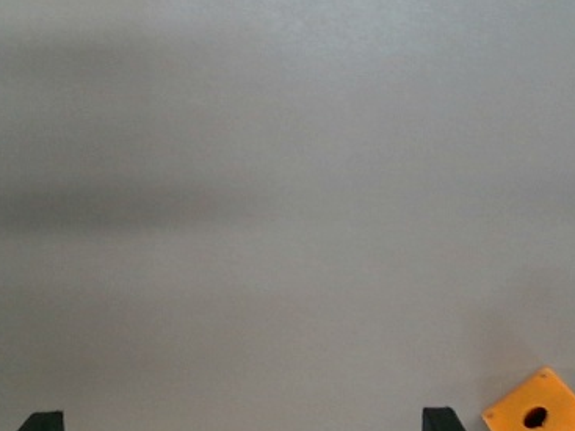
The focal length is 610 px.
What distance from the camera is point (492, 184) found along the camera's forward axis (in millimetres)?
464

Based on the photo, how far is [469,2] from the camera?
418 mm

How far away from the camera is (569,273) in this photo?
19.50 inches

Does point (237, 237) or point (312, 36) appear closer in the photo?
point (312, 36)

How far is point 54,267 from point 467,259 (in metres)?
0.318

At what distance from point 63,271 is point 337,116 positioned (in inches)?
9.19

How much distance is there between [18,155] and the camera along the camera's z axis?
16.63 inches

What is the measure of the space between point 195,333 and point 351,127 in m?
0.200

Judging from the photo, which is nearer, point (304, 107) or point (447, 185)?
point (304, 107)

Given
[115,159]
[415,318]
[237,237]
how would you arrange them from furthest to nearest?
[415,318] > [237,237] > [115,159]

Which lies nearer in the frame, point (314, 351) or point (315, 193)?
point (315, 193)

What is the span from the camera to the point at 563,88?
44.5cm

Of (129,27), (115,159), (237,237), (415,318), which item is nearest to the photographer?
(129,27)

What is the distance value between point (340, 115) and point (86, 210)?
0.644 ft

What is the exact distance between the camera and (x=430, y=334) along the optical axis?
0.501 m

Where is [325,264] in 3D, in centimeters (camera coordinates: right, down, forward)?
(2.9, 3.7, 47.1)

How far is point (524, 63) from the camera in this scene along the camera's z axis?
436 millimetres

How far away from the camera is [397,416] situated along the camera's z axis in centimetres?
52.3

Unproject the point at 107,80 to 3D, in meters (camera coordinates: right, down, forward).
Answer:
(-0.124, -0.093, 0.412)

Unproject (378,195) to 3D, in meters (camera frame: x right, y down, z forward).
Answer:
(0.068, -0.016, 0.458)

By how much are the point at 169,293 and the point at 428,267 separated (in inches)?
7.98

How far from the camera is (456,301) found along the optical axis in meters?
0.493

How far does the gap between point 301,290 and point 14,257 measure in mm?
216
